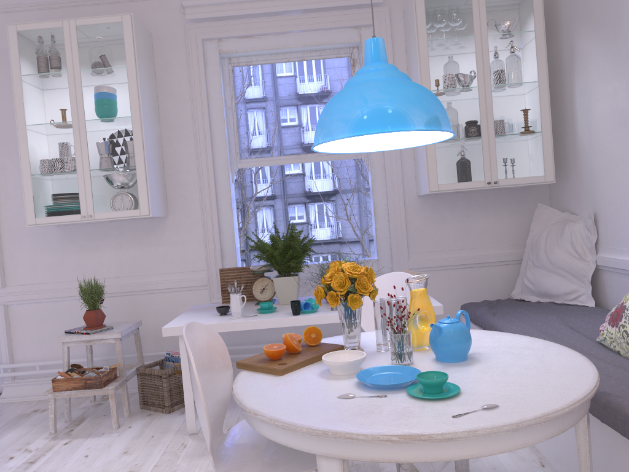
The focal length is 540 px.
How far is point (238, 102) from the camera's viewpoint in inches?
159

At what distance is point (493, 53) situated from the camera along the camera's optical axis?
3.47 m

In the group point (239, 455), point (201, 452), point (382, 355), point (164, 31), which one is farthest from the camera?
point (164, 31)

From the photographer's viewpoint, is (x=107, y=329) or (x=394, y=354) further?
(x=107, y=329)

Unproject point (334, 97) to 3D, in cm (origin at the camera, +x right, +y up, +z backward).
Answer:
(8, 52, -205)

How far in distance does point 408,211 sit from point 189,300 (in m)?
1.71

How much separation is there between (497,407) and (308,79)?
10.3 ft

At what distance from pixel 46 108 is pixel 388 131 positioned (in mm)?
2613

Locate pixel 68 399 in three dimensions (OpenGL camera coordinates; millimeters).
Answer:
(-1531, -1015, -3389)

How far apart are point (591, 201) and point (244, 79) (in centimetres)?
250

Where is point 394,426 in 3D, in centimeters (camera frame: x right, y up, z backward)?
(19, -45, -129)

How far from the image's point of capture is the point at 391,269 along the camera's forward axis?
13.0 feet

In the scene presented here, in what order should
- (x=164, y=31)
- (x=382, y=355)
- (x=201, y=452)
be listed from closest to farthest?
(x=382, y=355) < (x=201, y=452) < (x=164, y=31)

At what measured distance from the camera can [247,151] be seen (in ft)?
13.3

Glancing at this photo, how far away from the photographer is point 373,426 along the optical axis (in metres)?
1.31

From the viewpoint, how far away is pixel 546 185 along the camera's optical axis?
12.8 feet

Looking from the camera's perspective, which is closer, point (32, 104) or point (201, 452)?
point (201, 452)

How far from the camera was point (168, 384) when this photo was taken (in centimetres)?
340

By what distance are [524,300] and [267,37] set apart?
2553mm

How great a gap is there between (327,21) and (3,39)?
7.62 ft

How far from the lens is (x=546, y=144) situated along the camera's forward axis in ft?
11.4

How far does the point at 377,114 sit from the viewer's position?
6.22ft
